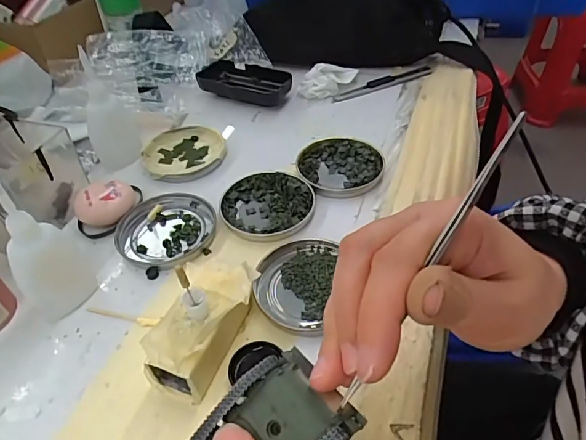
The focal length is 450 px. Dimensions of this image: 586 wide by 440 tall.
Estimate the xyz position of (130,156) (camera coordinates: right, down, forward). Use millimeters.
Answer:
(-162, -63, 445)

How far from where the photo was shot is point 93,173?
441mm

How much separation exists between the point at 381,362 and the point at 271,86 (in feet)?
1.381

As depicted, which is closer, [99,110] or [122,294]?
[122,294]

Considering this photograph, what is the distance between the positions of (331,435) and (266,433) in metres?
0.026

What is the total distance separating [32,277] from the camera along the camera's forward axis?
292 millimetres

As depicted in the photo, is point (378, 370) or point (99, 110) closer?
point (378, 370)

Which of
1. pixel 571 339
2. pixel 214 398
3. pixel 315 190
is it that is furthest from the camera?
pixel 315 190

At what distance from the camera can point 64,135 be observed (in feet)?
1.203

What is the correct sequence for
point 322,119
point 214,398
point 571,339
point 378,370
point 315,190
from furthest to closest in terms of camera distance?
point 322,119 > point 315,190 > point 214,398 > point 571,339 > point 378,370

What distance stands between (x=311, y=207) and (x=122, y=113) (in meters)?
0.212

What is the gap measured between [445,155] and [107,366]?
12.78 inches

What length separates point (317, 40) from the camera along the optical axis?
542 millimetres

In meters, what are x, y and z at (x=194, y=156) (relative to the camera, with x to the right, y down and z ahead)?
(-0.098, -0.063, 0.447)

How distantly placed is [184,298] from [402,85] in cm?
37.7

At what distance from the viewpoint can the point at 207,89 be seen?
520mm

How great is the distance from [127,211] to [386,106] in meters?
0.295

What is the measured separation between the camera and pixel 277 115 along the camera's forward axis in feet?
1.629

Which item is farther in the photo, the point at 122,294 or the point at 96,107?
the point at 96,107

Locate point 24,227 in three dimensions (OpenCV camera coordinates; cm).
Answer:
(-16.6, 0.5, 27.8)

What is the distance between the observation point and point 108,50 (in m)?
0.541

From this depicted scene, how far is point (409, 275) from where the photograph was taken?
16.2cm

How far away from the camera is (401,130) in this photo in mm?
458
